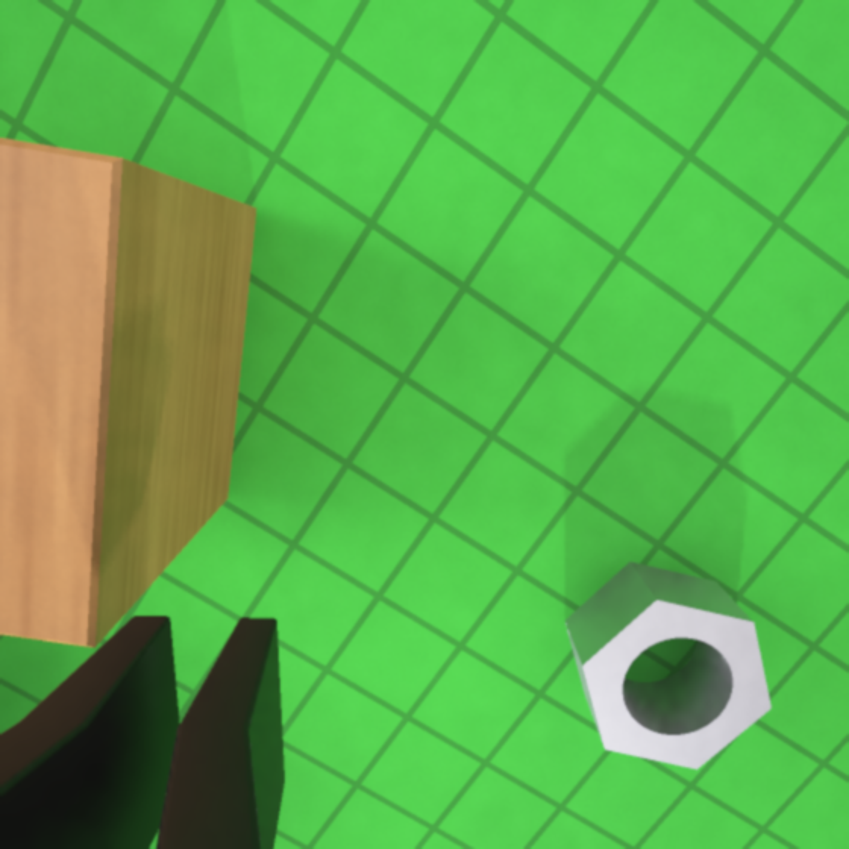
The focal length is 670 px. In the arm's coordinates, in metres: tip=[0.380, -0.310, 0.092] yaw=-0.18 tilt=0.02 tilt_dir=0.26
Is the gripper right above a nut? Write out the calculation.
Nut: pixel (681, 699)
Going straight down, the gripper lands at: (300, 525)
Error right in the image ≈ 0.077 m
Error up in the image ≈ -0.034 m
Image right, in the arm's axes = (cos(yaw), sin(yaw)) = (cos(-0.18), sin(-0.18)) = (0.984, -0.179)
Image up, in the arm's axes = (-sin(yaw), cos(yaw)) = (0.179, 0.984)
Move = error right × image right + error up × image up = 0.077 × (0.984, -0.179) + (-0.034) × (0.179, 0.984) = (0.070, -0.047) m
New position = tip + move = (0.380, -0.310) + (0.070, -0.047) = (0.450, -0.357) m
Length of the move = √(0.070² + (-0.047)²) = 0.084 m
Lined up (within 0.02 m)? 0.084 ≥ 0.02, so no
